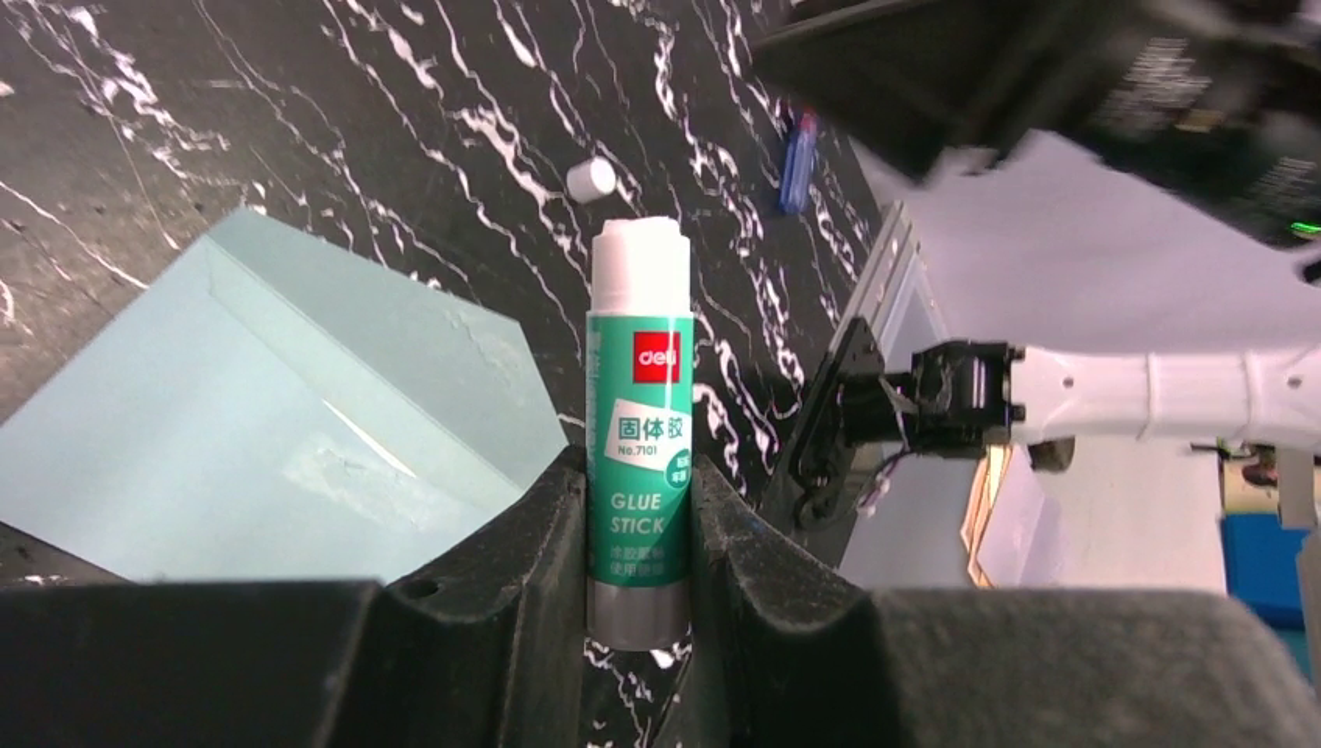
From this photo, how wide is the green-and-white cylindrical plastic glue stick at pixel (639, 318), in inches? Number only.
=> 0.7
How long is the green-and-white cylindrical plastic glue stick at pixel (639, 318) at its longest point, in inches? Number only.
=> 3.0
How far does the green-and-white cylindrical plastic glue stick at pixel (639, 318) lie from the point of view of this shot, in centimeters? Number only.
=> 11.6
